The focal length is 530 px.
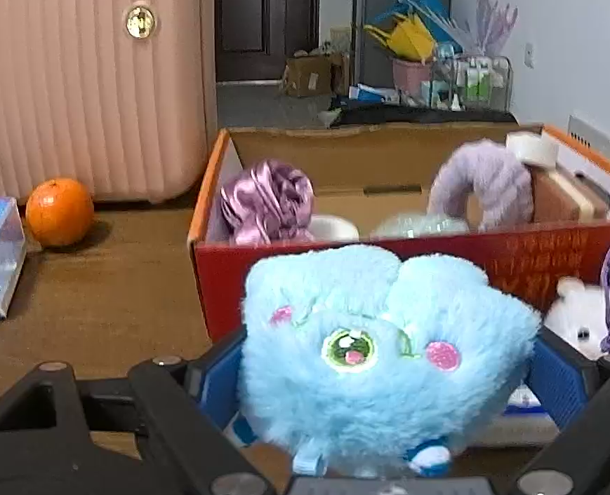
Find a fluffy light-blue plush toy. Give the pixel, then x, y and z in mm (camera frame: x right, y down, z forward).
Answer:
[384,340], at (18, 22, 123)

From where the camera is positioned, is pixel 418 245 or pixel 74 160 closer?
pixel 418 245

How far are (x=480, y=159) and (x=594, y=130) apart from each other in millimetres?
1198

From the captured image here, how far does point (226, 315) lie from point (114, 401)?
0.687 feet

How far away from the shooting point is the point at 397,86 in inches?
109.74

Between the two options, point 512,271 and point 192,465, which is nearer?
point 192,465

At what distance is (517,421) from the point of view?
22.2 cm

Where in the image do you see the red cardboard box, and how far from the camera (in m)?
(224, 283), 0.294 m

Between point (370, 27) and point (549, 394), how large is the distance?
2826 millimetres

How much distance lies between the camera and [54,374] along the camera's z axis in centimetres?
9.5

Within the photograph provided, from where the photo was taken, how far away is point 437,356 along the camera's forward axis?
0.12 m

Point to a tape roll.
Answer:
[531, 151]

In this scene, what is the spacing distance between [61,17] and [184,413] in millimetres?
439

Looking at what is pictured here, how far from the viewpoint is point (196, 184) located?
0.54 meters

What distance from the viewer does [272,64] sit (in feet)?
15.31

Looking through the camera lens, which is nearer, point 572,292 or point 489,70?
point 572,292

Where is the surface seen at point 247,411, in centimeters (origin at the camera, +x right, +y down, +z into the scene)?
(-1.5, 4.1, 12.6)

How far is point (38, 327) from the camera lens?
334 millimetres

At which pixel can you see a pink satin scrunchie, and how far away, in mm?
(268,200), 336 mm

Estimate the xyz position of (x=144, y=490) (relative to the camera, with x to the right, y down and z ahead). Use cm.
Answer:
(-2.2, 3.2, 6.1)

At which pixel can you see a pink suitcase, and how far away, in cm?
(75, 80), 42.9 cm

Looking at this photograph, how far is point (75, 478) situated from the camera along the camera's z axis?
6.2 centimetres
